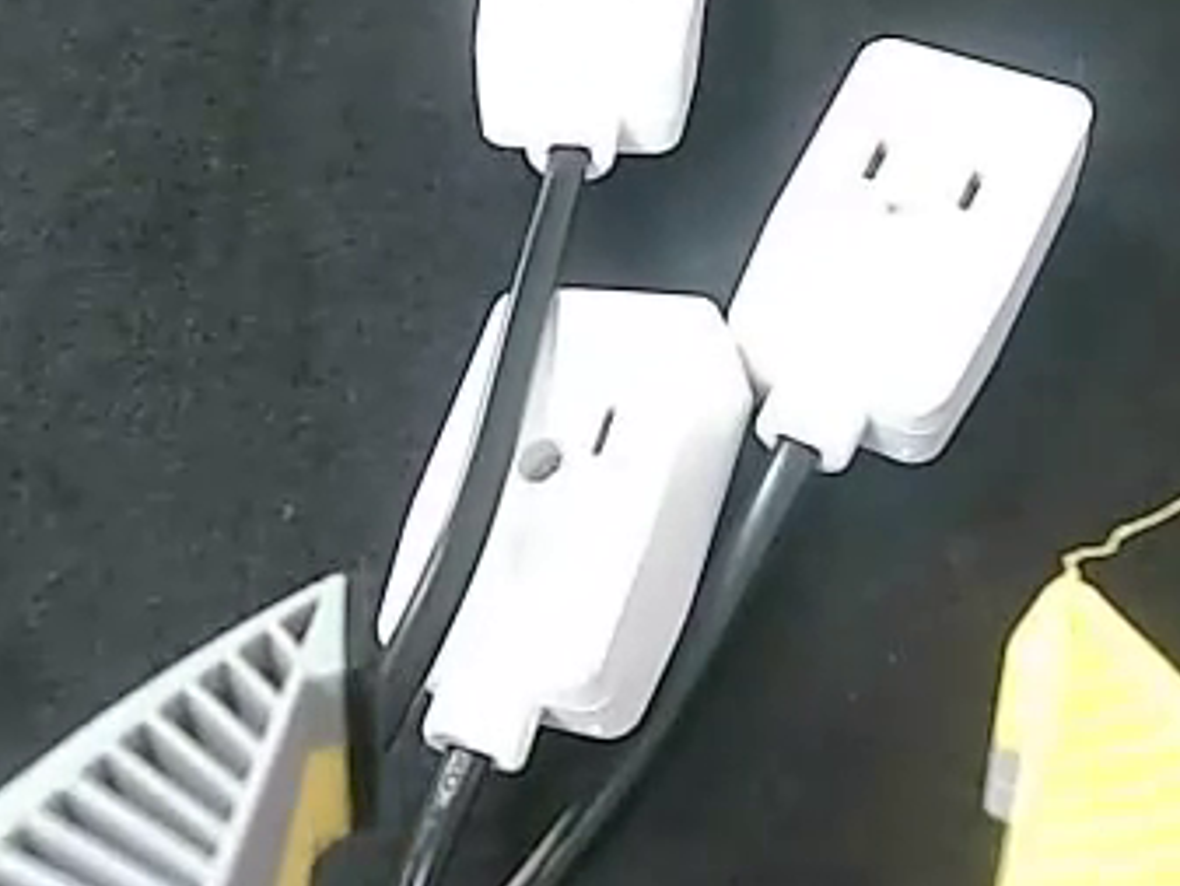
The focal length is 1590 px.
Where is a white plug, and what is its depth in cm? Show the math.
Pixel: (908, 236)
Endpoints: (782, 200), (1016, 311)
Span in the image = √((1016 - 782)² + (311 - 200)²) = 259 px
Physical span ≈ 3.0 cm
Distance from the camera = focal length · physical span / span in the image = 1590 · 3.0 / 259 = 18.4 cm
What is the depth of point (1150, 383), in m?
0.193
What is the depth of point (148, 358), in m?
0.214
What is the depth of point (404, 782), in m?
0.180
